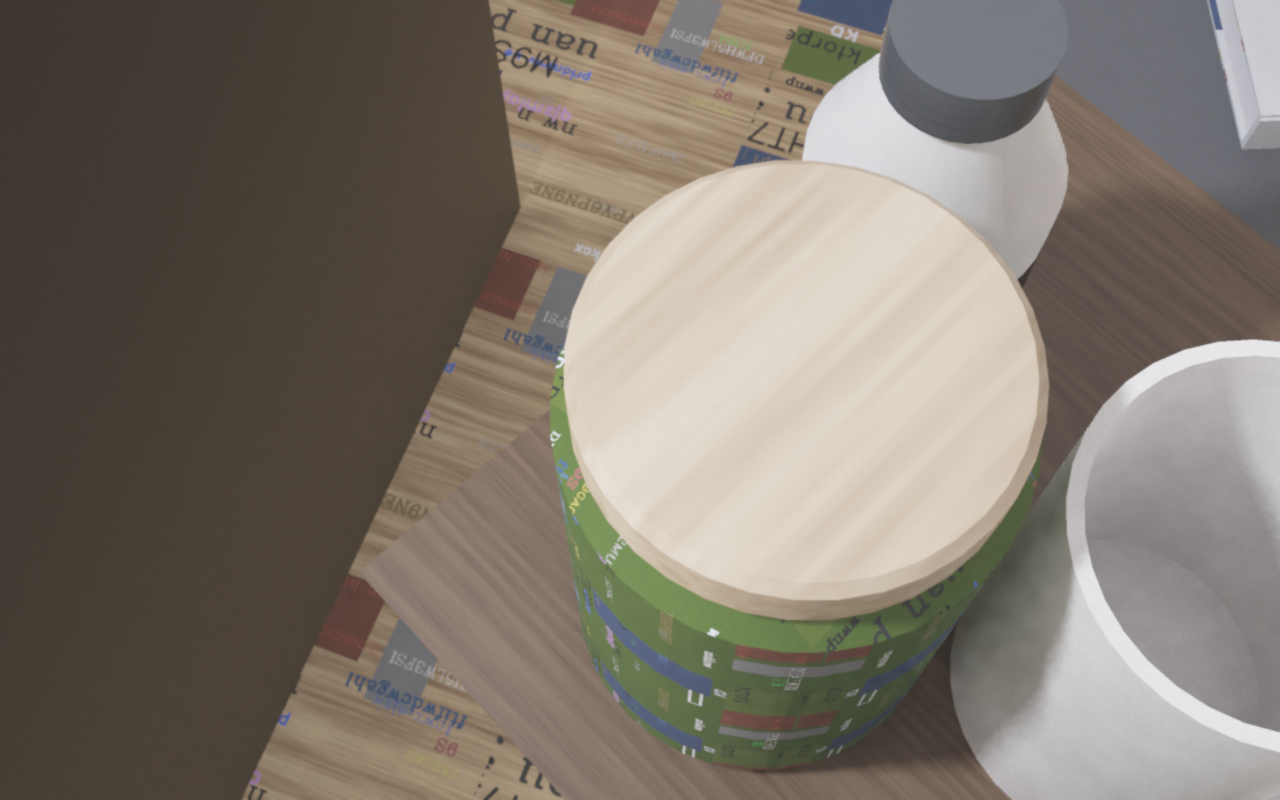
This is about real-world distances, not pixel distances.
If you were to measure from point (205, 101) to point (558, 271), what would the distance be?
1.978ft

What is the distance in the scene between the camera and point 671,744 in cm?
33.0

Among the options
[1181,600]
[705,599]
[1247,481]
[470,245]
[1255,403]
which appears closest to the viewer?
[705,599]

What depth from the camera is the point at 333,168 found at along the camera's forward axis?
910 millimetres

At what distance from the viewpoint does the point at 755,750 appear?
0.309 metres

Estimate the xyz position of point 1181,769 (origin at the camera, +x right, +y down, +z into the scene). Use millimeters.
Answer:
(93, 64, 258)

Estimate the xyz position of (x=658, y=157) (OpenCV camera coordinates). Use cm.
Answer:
(1.7, -22.1, 136.4)

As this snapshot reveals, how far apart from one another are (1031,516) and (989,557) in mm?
49

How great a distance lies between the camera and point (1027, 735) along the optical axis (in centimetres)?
29.8

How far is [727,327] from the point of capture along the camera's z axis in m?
0.235

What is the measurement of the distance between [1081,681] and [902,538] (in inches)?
2.40

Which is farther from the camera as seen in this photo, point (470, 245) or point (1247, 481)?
point (470, 245)

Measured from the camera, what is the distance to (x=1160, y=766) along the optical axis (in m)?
0.262

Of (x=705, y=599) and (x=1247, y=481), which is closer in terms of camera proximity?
(x=705, y=599)

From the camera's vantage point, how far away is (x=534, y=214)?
134.1 cm

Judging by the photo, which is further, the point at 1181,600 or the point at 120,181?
the point at 120,181

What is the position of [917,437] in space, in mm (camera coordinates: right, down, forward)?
(42, 6, 227)

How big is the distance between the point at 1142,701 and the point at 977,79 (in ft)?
0.345

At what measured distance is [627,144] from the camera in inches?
53.94

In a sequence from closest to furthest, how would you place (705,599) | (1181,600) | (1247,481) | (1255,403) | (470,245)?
(705,599)
(1255,403)
(1247,481)
(1181,600)
(470,245)

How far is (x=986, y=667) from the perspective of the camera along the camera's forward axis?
12.15 inches

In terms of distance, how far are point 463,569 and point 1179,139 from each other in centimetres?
22.2

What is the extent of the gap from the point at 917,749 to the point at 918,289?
140 millimetres
